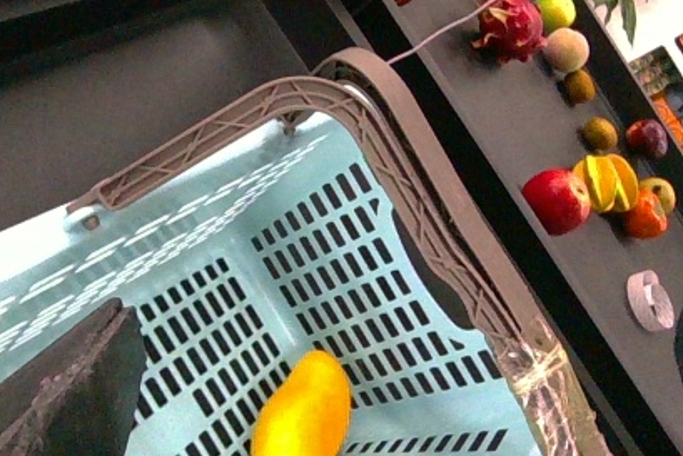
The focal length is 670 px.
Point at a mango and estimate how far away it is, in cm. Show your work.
Position in the image: (301, 425)
Edge pixels: (268, 401), (338, 455)
Span in the image = √((338 - 268)² + (455 - 401)²) = 88 px
Real span ≈ 7.0 cm
Depth = focal length · real span / span in the image = 670 · 7.0 / 88 = 53.3 cm
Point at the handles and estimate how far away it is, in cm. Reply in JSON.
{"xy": [441, 234], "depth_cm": 25.3}
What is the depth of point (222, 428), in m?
0.508
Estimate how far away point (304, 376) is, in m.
0.538
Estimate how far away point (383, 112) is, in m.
0.270
